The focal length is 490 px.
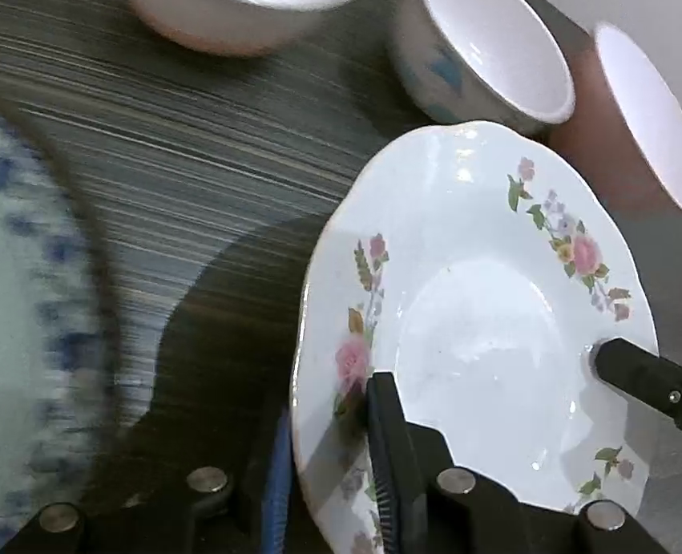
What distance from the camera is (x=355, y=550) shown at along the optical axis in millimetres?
110

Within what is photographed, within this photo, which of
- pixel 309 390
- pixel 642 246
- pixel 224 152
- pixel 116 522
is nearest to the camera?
pixel 116 522

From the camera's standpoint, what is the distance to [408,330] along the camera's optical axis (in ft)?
0.542

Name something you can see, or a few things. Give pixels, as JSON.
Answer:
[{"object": "floral plate", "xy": [467, 333]}]

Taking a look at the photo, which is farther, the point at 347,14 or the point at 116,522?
the point at 347,14

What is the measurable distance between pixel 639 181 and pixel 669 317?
18.7 centimetres

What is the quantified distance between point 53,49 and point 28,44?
12mm

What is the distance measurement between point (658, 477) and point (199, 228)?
1.239 ft

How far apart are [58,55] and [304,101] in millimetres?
119

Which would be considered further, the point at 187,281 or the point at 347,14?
the point at 347,14

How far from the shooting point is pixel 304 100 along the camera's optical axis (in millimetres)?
228

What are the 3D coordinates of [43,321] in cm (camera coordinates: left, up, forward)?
(9.9, -1.6, 14.3)

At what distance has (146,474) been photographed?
153 millimetres

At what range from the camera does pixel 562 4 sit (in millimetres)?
574

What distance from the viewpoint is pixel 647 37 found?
578 mm

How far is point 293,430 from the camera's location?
105 millimetres

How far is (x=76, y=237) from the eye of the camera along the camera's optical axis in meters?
0.156

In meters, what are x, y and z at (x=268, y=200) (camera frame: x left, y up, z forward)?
(0.031, 0.032, 0.205)
